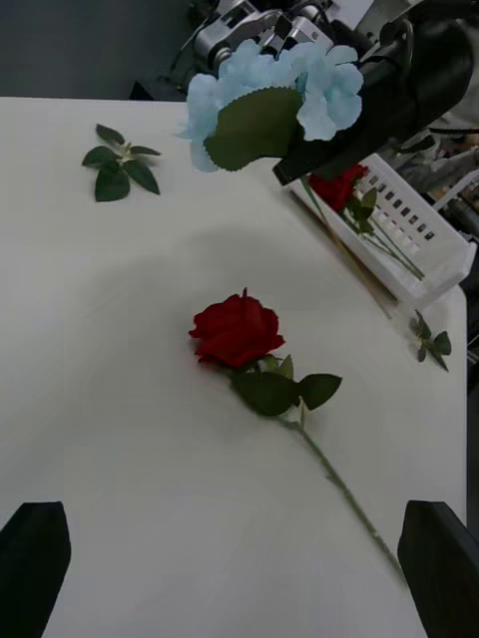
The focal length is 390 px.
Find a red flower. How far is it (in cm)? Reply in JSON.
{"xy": [237, 331], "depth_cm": 34.3}
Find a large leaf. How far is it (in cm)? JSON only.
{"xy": [266, 393], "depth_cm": 36.5}
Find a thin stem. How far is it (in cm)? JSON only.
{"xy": [316, 451], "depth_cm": 38.0}
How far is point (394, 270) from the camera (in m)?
0.792
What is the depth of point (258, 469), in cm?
33.3
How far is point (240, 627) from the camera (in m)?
0.252
